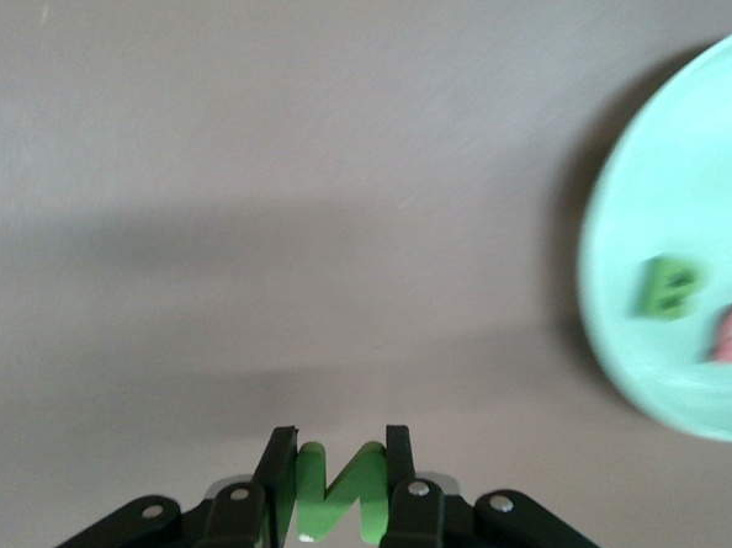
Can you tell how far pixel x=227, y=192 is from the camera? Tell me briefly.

22.4 cm or so.

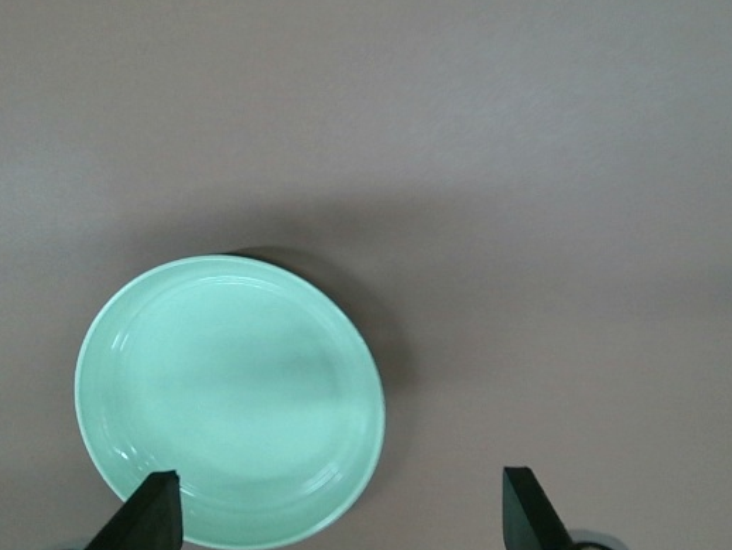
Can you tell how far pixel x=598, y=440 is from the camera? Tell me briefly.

34.9 cm or so.

